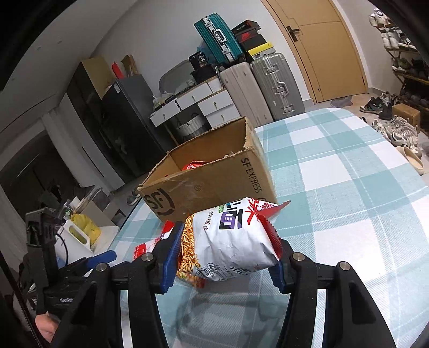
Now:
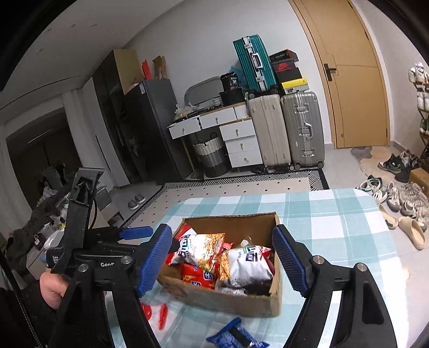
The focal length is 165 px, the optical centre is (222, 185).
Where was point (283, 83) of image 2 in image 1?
[249, 51]
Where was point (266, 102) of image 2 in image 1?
[236, 71]
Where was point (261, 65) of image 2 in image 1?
[224, 39]
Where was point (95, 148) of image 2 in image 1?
[84, 159]
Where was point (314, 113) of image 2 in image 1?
[285, 71]
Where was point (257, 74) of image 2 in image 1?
[223, 48]
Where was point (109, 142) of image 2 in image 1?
[97, 148]
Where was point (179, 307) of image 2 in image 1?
hidden
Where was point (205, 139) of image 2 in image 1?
[187, 119]
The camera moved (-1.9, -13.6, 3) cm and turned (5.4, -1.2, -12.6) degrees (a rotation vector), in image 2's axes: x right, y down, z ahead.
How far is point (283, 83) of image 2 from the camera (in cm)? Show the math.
In image 1: (249, 51)
Lens distortion: too large to triangulate
Depth by eye ≈ 125.5 cm
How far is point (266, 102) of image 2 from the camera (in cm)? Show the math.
In image 1: (236, 71)
Lens distortion: too large to triangulate
Depth by eye ≈ 131.2 cm
